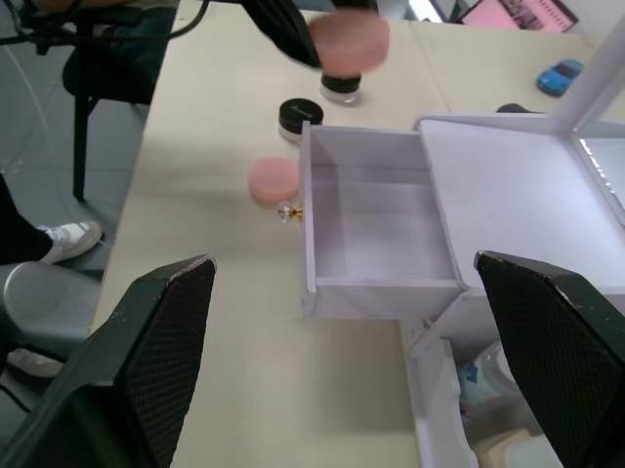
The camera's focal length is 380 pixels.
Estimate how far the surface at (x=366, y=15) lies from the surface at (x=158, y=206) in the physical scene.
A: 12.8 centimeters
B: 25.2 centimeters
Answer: B
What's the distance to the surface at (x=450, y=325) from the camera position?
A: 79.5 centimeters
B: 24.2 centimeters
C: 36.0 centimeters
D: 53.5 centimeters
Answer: B
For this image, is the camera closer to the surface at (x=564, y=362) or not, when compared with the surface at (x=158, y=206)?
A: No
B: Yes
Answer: B
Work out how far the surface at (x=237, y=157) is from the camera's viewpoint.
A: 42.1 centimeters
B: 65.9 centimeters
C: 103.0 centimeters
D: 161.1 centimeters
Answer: A
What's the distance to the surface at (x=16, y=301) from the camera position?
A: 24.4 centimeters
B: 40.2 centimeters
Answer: B
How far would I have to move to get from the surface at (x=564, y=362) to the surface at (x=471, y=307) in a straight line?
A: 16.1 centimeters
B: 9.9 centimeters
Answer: A
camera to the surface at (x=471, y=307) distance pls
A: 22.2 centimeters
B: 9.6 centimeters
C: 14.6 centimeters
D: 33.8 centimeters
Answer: A
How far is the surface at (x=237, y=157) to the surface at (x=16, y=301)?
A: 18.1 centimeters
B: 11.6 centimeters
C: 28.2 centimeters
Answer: C
